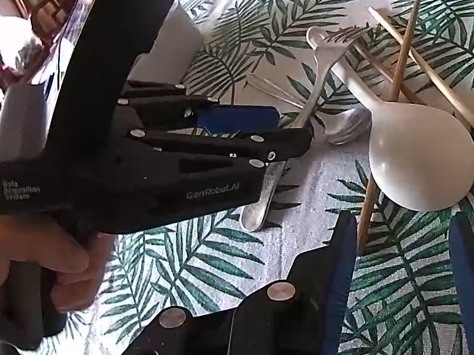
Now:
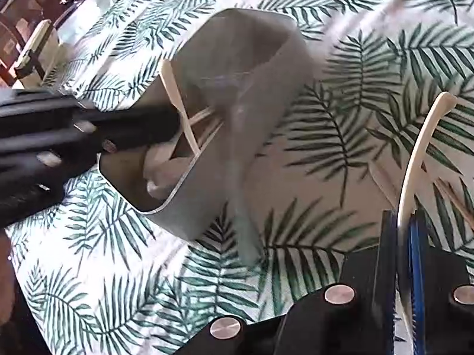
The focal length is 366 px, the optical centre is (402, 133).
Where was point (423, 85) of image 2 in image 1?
[286, 10]
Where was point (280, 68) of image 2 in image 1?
[170, 35]
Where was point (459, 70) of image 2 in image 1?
out of view
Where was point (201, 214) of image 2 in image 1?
hidden
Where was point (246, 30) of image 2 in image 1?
hidden
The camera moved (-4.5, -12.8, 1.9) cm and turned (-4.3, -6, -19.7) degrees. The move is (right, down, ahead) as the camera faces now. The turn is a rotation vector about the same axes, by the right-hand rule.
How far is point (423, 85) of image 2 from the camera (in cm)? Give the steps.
In image 1: (286, 10)
Lens distortion: too large to triangulate
Estimated depth ≈ 30.5 cm
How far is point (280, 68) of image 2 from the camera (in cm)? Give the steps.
In image 1: (170, 35)
Lens distortion: too large to triangulate
Estimated depth ≈ 27.9 cm
